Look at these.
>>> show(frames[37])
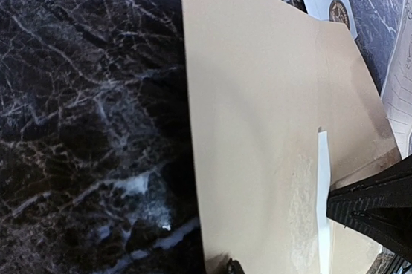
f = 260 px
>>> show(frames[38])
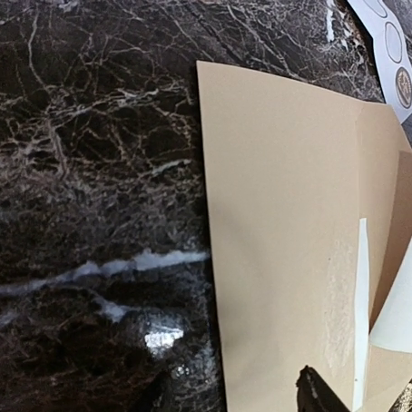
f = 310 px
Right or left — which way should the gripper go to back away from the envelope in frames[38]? left
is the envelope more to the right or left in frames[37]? right
